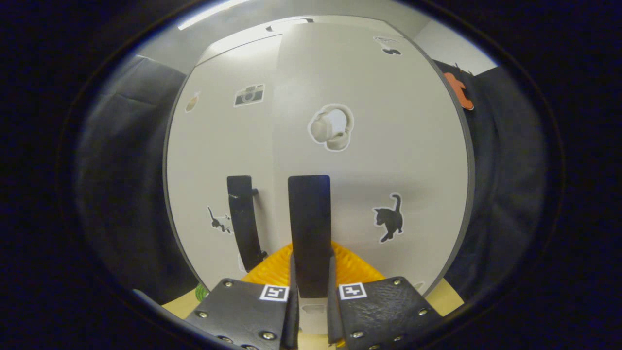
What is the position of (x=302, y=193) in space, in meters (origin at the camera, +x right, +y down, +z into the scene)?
(-0.008, 0.013, 0.123)

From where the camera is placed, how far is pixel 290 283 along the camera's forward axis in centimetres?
7.3

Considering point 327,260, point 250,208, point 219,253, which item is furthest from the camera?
point 219,253

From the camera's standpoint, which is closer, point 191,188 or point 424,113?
point 424,113

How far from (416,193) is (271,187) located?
166 mm

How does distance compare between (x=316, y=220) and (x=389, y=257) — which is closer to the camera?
(x=316, y=220)

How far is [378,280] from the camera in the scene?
0.072m

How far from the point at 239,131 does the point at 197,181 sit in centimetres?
11.4

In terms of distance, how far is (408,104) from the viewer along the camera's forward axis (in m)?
0.143

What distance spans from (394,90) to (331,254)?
0.713ft

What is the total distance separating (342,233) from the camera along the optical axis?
6.34 inches

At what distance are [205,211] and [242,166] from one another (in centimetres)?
10.8

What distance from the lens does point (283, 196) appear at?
170mm

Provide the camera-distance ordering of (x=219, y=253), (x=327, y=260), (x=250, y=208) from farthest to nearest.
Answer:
(x=219, y=253), (x=250, y=208), (x=327, y=260)

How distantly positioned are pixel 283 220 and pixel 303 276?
0.251 ft

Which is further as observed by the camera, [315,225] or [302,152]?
[302,152]

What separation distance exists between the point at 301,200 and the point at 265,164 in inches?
3.08

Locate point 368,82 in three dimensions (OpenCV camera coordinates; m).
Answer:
(0.070, -0.135, 0.149)

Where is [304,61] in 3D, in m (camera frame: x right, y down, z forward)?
(-0.011, -0.189, 0.160)

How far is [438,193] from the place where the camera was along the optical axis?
0.142m

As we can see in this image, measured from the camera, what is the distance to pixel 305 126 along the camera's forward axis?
0.163m

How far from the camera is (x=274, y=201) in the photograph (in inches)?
6.80

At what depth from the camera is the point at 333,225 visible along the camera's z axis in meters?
0.162
